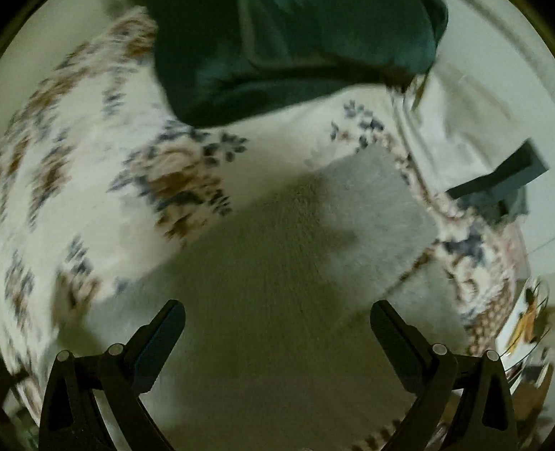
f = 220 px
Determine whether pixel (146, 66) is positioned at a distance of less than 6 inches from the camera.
no
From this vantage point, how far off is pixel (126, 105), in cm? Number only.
24.8
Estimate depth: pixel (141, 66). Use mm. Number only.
269
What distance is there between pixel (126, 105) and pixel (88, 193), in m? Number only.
0.146
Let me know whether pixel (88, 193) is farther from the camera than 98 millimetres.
yes
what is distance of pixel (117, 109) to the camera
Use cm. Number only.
24.7
